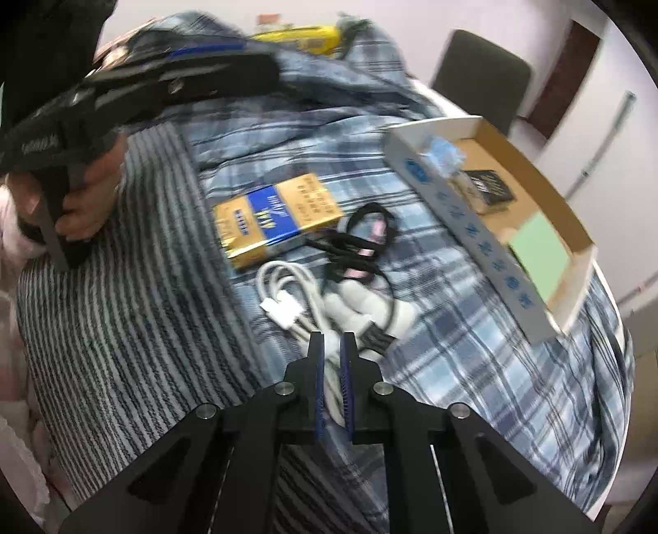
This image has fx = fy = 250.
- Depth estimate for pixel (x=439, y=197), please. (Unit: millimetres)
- Pixel (x=439, y=197) sits about 198 mm away.
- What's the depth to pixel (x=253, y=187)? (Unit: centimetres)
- Around 20.0 cm.
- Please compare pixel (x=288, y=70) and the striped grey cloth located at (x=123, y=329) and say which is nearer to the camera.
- The nearer one is the striped grey cloth located at (x=123, y=329).
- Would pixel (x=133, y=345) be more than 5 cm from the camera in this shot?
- Yep
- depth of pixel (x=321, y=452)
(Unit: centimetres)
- Its depth is about 11.2 cm.
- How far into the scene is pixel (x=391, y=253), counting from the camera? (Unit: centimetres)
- Pixel (x=391, y=253) sits about 19.2 cm away.
